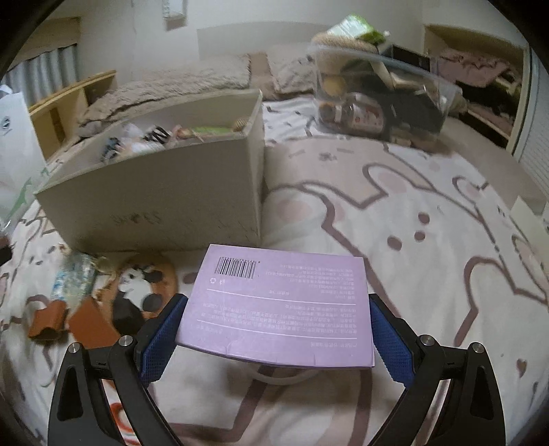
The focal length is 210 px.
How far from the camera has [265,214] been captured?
0.802ft

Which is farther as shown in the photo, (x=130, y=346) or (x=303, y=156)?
(x=303, y=156)

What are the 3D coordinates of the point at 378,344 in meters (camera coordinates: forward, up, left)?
(0.086, -0.054, -0.050)

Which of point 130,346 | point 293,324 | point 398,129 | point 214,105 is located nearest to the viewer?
point 130,346

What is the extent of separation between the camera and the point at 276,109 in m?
0.538

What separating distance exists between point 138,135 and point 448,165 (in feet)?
2.194

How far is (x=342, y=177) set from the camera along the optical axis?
303mm

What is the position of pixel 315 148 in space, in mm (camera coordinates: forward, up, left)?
(376, 166, -74)

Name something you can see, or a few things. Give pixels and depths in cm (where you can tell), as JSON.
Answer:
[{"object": "white ring", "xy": [280, 375]}, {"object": "beige box", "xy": [154, 202], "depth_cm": 16.0}, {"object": "flat purple box", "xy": [278, 305], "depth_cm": 9.9}, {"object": "blue floral pouch", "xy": [74, 280]}, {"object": "clear plastic bin", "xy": [384, 103]}]

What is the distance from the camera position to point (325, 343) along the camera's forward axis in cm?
8.6

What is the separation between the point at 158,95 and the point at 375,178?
833 millimetres

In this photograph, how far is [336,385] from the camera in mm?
119

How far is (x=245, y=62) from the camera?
743 mm

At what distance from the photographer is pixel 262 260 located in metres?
0.117

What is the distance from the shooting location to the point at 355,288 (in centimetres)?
10.5

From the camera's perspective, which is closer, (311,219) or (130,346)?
(130,346)

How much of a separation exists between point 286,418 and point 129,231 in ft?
0.721

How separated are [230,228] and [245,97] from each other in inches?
10.46
